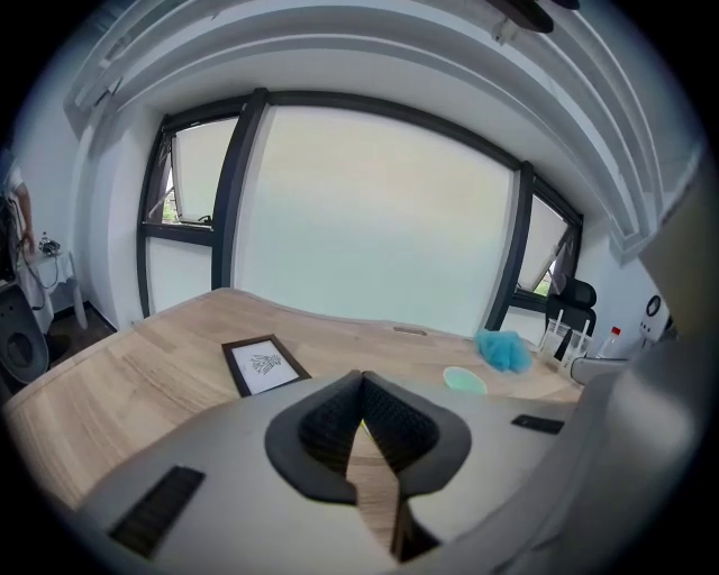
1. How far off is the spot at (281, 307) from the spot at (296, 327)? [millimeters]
roughly 126 millimeters
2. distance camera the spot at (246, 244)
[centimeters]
Somewhere near 79.0 centimeters.
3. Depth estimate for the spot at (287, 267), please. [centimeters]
82.8 centimeters, roughly.
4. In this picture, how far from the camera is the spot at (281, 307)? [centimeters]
That's 49.5 centimeters.
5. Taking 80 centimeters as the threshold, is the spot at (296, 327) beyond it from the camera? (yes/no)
no
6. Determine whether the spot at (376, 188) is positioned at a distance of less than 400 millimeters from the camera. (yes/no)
no
